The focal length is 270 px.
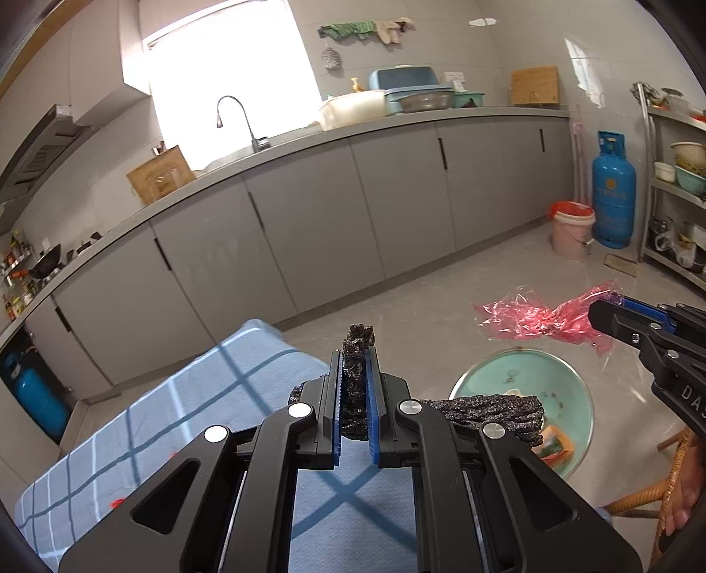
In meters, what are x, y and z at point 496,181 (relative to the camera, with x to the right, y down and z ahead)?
(0.754, -0.558, 1.179)

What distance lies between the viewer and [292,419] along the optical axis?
2.88 inches

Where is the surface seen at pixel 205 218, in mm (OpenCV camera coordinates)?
(-543, -270, 905)

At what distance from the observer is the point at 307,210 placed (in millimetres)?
1010

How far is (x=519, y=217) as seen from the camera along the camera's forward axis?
52.24 inches

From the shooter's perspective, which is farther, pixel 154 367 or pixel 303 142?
pixel 154 367

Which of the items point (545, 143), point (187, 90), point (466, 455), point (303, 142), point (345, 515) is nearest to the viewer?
point (466, 455)

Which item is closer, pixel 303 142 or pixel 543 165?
pixel 303 142

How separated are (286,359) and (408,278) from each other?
102.5 cm

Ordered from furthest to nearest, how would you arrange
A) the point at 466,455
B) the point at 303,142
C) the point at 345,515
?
the point at 303,142, the point at 345,515, the point at 466,455

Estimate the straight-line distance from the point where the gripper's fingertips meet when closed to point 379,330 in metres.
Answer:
0.976

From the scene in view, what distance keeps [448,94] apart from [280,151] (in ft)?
2.768

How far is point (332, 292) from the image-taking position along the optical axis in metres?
1.201

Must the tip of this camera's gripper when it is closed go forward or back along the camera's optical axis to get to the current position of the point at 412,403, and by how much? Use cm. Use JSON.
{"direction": "back", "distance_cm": 5.2}

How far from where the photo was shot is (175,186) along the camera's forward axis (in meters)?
1.129

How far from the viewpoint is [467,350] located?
0.873 metres

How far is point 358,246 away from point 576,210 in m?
1.154

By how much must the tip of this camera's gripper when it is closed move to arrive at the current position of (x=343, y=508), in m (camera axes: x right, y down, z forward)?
(-0.005, 0.138, 0.033)

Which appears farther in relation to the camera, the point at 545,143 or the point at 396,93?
the point at 545,143

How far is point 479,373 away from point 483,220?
45.35 inches

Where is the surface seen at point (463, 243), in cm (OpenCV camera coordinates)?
(57.3, -23.6, 128.4)

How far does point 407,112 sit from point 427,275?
2.602ft

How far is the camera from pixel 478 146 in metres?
1.072

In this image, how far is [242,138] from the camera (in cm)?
126.3

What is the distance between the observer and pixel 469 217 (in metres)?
1.229

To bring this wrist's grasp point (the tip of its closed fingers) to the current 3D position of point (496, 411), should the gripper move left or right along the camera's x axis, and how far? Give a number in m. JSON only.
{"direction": "right", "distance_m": 0.061}

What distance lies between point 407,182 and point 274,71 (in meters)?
1.032
